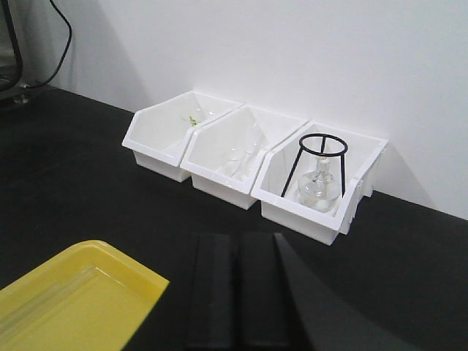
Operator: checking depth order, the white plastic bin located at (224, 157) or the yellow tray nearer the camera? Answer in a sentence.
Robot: Of the white plastic bin located at (224, 157) and the yellow tray, the lower depth value goes to the yellow tray.
